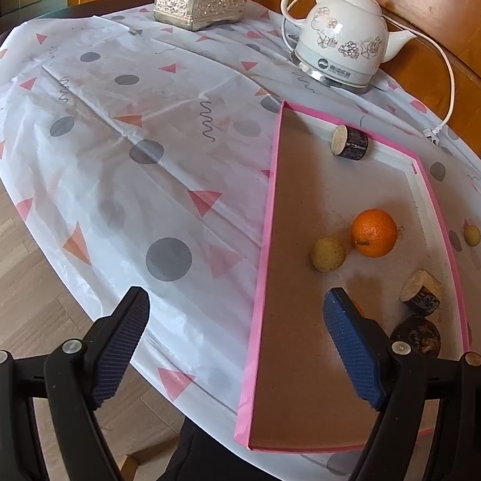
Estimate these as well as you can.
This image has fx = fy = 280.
the small yellowish fruit @ 328,251 span across: 2.5 cm
depth to the tray: 13.9 cm
depth at the small yellowish fruit @ 328,251: 18.1 cm
the white electric kettle distance to camera: 33.5 cm
